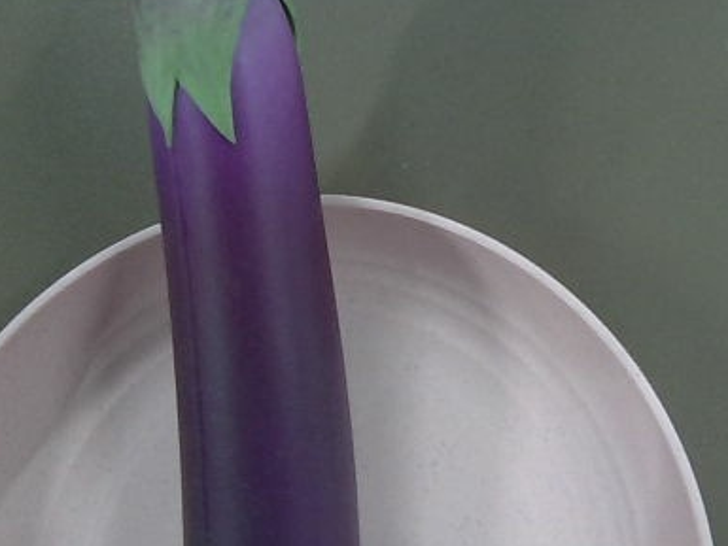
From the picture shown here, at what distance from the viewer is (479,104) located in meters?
0.253

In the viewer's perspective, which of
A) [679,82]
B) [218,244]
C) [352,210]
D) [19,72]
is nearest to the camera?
[218,244]

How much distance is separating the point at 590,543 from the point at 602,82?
5.05 inches

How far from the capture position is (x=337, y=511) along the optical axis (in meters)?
0.202

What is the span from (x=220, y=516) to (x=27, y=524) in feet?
0.245

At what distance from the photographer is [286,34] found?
0.653 feet

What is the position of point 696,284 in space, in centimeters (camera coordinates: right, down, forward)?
(9.3, 0.3, 23.9)

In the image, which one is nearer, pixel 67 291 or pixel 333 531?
pixel 333 531

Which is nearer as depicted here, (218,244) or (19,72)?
(218,244)

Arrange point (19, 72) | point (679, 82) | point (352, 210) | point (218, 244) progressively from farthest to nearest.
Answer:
point (19, 72) → point (679, 82) → point (352, 210) → point (218, 244)

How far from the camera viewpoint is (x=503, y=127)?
0.825ft

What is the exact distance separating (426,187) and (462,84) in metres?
0.033

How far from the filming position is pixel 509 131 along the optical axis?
0.251m

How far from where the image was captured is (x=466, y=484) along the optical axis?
0.233 meters

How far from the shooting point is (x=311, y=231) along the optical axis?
0.199 metres

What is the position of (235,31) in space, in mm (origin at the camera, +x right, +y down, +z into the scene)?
(-28, -52, 189)

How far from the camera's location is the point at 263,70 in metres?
0.191

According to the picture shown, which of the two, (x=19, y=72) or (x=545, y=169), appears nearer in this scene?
(x=545, y=169)

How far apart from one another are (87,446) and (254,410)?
0.246 feet

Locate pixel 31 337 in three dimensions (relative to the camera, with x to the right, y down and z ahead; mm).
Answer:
(-84, 16, 232)

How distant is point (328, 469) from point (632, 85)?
13.9cm

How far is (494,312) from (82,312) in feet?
0.352

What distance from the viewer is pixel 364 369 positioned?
0.241 m
